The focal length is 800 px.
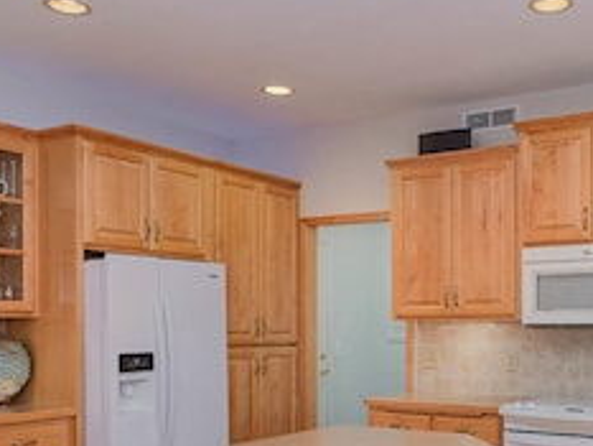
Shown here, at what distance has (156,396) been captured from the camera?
4327 millimetres

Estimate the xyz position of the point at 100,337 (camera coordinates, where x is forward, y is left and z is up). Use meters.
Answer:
(4.17, 0.96, -0.59)

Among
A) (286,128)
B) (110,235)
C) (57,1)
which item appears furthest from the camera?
(286,128)

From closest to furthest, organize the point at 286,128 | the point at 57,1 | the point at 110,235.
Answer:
the point at 57,1, the point at 110,235, the point at 286,128

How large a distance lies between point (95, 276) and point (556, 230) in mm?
2342

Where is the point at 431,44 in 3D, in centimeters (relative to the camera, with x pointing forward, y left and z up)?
(388, -65, 82)

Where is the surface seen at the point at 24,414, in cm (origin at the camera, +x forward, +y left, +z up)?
(395, 127, -92)

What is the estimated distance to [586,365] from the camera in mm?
4188

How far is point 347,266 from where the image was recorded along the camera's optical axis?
231 inches

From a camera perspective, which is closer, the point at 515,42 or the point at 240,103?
the point at 515,42

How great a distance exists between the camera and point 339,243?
19.2 ft

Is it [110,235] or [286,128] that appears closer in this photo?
[110,235]

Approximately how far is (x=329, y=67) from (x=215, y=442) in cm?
217

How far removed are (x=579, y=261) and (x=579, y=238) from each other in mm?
119

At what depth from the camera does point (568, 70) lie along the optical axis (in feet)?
13.6

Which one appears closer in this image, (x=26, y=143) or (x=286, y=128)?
(x=26, y=143)

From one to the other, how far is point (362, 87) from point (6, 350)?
2322 mm

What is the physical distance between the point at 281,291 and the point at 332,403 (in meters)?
1.00

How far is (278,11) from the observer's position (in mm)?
3574

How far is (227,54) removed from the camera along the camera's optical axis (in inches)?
163

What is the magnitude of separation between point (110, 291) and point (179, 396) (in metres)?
0.71

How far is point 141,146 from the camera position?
453 cm

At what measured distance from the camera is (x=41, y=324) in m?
4.38
